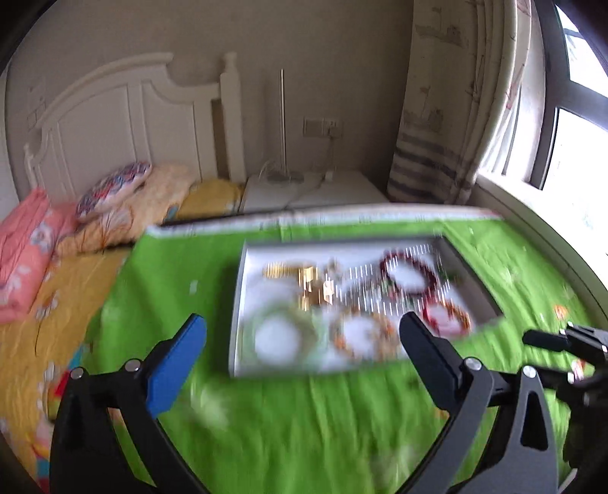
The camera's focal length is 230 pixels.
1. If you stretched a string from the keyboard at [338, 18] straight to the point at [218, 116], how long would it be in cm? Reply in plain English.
I can't tell, because I don't see any keyboard.
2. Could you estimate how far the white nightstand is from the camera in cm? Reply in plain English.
Estimated at 84.0cm.
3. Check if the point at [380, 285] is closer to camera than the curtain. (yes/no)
Yes
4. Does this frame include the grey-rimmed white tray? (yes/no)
Yes
